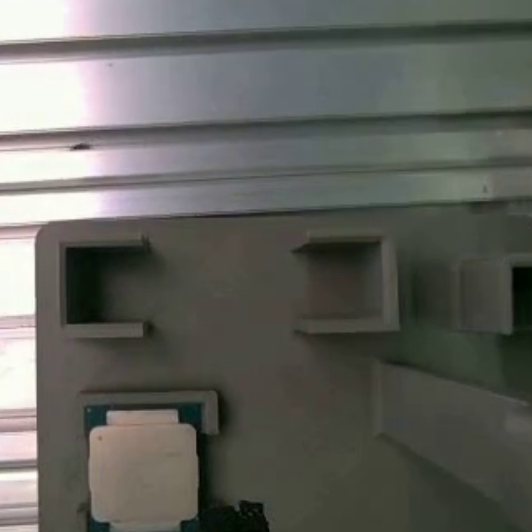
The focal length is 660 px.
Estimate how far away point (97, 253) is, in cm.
27.8
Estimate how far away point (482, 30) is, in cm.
29.2
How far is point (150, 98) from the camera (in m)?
0.287
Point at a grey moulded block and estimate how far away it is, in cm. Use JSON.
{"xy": [353, 275], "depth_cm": 28.0}
